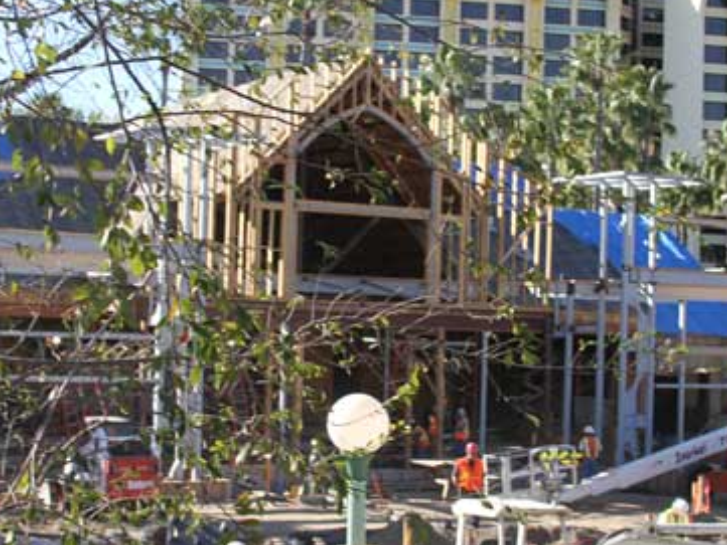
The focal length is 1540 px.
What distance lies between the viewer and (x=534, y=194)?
577 centimetres

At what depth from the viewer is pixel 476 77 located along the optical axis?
18.0 feet

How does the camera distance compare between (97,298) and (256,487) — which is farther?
(256,487)

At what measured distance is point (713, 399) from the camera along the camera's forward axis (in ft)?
134

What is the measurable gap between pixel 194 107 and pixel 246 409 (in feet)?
4.14

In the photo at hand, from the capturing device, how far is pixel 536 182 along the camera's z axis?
567 centimetres

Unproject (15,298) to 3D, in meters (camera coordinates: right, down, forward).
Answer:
(-1.31, 0.10, 5.81)

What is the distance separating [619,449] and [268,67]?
70.6 ft

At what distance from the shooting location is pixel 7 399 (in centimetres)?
547

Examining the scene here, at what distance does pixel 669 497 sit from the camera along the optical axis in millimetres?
26907

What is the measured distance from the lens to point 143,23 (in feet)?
17.4

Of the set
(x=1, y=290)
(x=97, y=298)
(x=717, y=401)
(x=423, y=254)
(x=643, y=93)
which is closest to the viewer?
(x=97, y=298)

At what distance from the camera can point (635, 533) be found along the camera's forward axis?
10895mm

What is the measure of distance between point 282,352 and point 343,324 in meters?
1.11

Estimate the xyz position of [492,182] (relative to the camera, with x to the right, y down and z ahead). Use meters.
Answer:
(0.50, -0.35, 6.03)

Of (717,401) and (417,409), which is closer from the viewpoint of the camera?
(417,409)

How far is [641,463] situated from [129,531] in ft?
68.1

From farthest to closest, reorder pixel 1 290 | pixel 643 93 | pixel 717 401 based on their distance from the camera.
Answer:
pixel 643 93
pixel 717 401
pixel 1 290

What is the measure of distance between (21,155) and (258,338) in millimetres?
1079

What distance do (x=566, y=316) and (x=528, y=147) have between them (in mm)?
23286

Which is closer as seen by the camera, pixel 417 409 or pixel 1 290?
pixel 1 290

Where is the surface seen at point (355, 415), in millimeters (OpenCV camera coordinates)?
(-48, 843, 9092)

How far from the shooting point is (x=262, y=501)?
17.5ft
